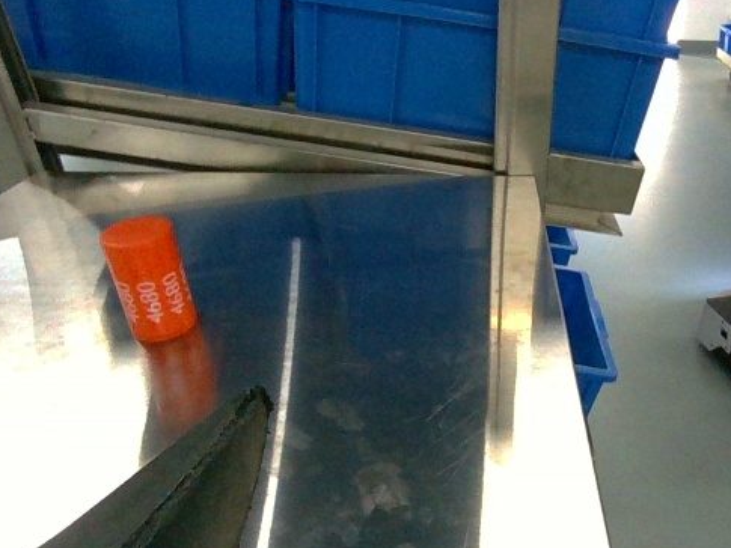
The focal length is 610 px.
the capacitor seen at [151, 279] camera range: 42.2 cm
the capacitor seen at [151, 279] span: 9.4 cm
